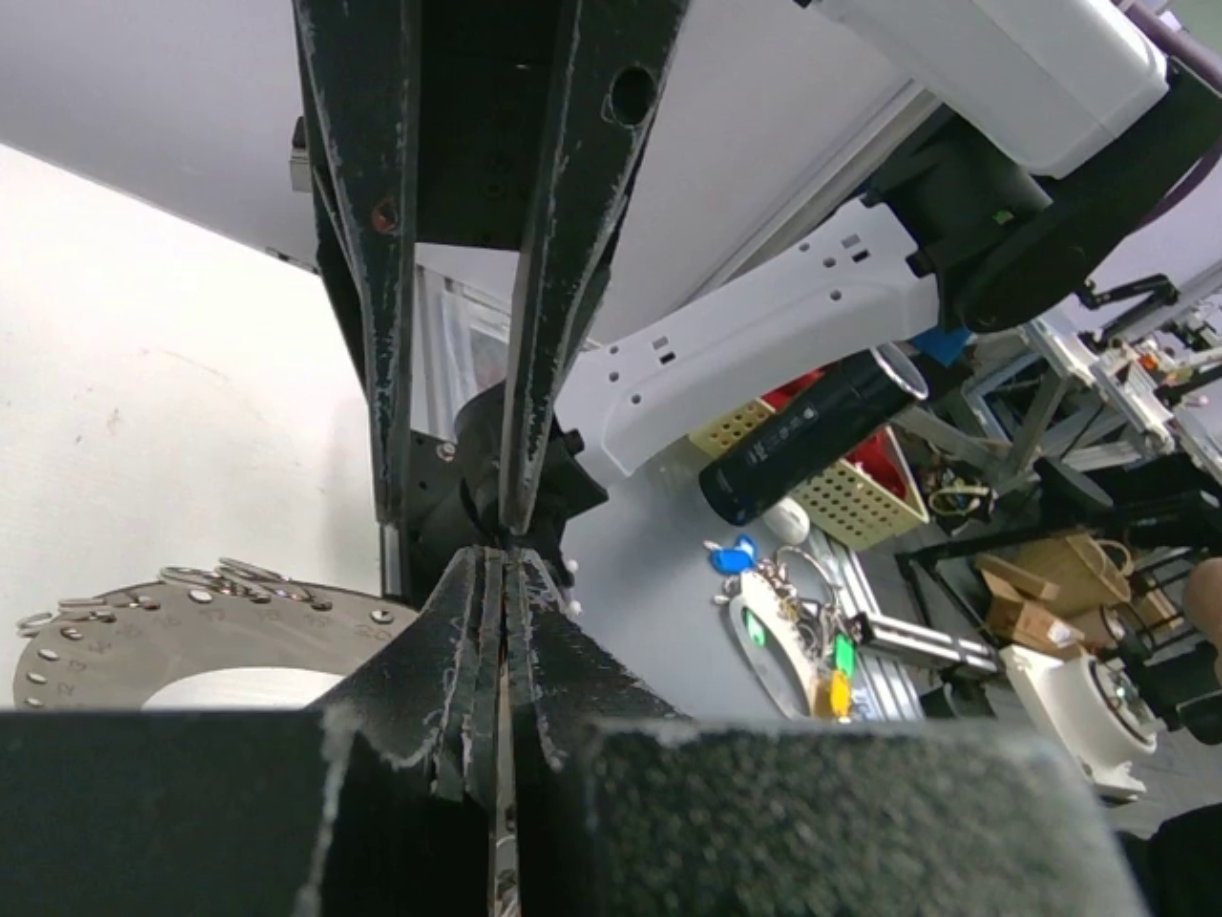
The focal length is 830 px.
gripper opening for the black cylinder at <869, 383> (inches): 2.5
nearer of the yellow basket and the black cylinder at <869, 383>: black cylinder
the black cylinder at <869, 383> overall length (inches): 8.3
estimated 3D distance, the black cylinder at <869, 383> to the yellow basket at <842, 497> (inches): 8.1
